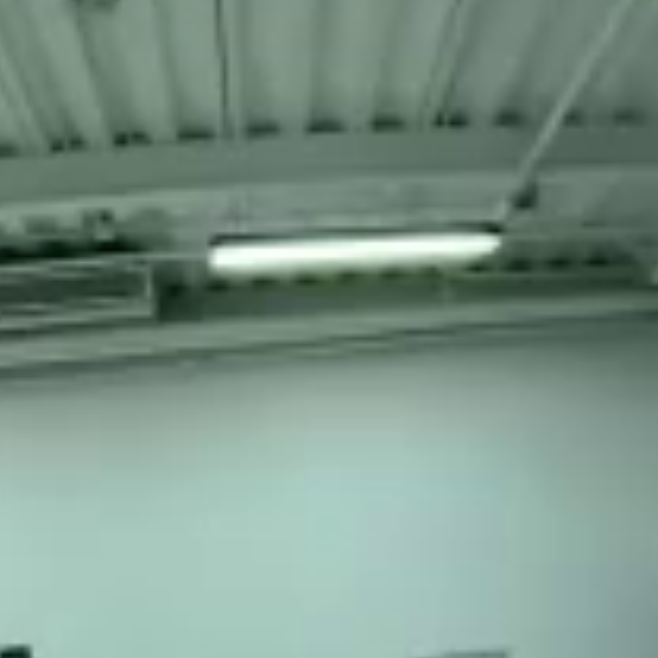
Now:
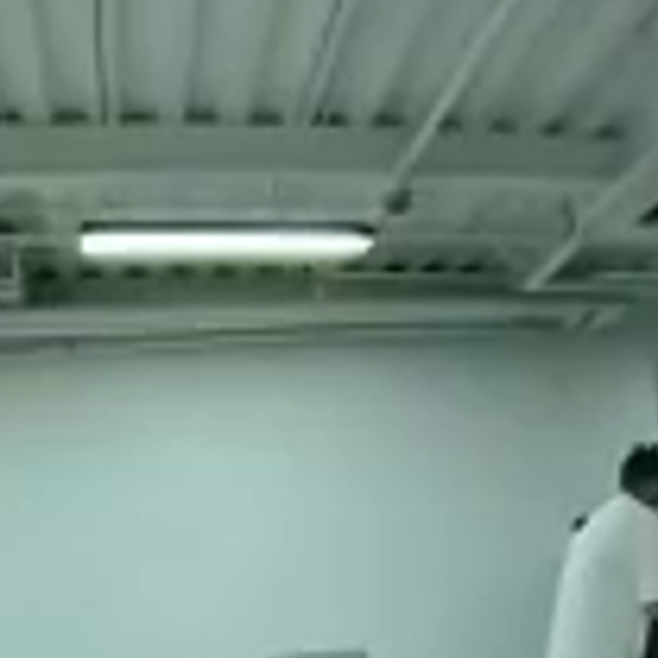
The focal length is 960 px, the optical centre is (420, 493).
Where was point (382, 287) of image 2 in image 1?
[510, 286]
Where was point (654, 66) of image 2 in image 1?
out of view
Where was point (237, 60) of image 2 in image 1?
[358, 68]
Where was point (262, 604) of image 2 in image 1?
[406, 605]
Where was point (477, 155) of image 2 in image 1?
[602, 147]
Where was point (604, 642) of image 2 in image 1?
out of view
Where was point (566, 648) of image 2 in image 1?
out of view
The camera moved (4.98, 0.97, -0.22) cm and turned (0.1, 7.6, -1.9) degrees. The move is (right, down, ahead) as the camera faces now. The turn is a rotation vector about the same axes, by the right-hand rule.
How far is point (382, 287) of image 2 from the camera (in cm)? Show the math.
In image 1: (510, 286)
Lens distortion: small
With the camera's turn undone = (510, 286) rotated by (-0.1, -7.6, 1.9) degrees = (389, 290)
Parallax in x = 389 - 382 = 7 px, too small to triangulate
Depth ≈ 511.2 cm
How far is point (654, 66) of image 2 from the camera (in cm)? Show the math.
In image 1: out of view, so can't triangulate
Depth ≈ 341.4 cm
